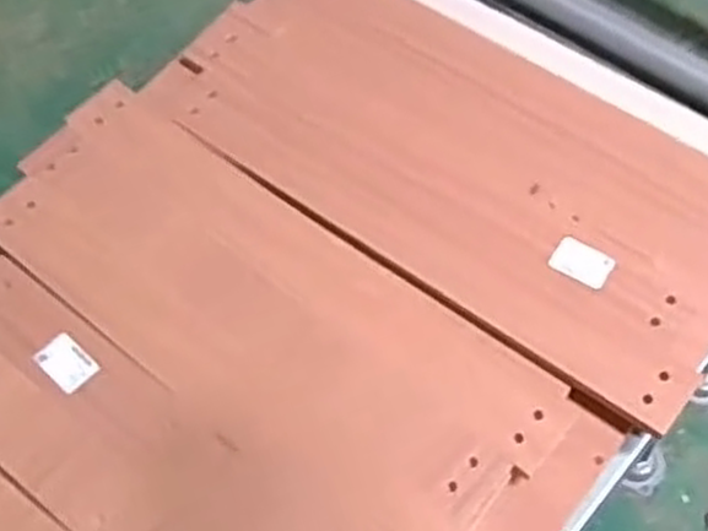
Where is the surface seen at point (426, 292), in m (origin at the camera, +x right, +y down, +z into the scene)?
(0.079, 0.030, 1.018)

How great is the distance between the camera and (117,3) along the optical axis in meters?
1.788

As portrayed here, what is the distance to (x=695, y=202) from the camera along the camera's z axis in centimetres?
107.8

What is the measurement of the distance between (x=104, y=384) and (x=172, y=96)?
383mm

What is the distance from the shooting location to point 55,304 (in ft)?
3.444

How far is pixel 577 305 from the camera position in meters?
0.984

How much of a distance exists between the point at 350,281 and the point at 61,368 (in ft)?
1.025

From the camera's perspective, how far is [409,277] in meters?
1.028

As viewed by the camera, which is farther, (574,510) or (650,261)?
(650,261)

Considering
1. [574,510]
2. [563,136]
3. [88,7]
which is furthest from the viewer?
[88,7]

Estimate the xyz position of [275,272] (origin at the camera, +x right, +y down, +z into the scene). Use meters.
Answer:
(-0.084, 0.009, 1.046)

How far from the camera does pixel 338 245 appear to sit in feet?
3.470

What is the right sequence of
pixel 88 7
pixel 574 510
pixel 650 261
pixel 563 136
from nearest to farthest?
pixel 574 510 < pixel 650 261 < pixel 563 136 < pixel 88 7

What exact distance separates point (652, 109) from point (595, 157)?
12.4 cm

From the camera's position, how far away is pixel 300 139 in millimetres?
1137

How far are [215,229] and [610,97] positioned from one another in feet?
1.707

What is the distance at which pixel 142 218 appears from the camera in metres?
1.104

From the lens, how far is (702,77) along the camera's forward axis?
122.2cm

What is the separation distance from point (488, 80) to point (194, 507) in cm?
62.3

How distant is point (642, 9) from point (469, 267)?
87.5 cm

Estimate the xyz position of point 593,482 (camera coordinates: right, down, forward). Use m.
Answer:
(0.244, 0.221, 0.934)

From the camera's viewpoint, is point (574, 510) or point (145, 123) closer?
point (574, 510)

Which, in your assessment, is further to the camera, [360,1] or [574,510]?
[360,1]
